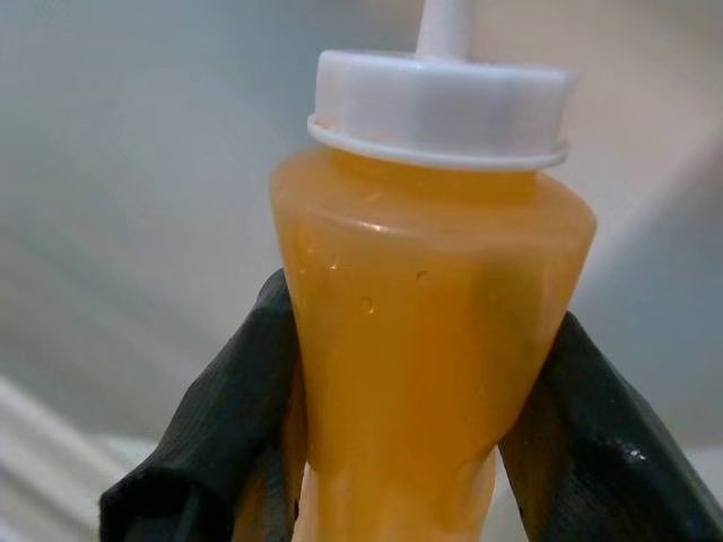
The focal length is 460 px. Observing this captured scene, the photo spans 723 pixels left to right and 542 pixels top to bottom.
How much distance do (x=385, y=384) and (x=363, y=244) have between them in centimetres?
2.0

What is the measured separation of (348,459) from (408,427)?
0.038 ft

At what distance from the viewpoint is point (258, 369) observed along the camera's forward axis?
0.06 metres

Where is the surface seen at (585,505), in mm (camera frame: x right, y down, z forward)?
(29, 31, 59)

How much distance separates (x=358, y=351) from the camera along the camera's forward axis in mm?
61

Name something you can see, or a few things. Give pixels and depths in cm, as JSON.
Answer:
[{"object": "orange squeeze bottle", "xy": [430, 329], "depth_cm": 5.7}]

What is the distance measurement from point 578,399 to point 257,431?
0.04m

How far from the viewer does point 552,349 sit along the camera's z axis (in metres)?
0.06

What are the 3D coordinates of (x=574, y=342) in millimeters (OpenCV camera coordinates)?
(30, 11, 64)

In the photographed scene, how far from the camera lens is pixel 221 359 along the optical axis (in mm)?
63

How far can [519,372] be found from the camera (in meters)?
0.06

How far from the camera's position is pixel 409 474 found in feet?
0.23

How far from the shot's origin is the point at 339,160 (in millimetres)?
63

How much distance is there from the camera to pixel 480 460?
70 mm

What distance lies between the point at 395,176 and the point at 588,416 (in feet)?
0.13
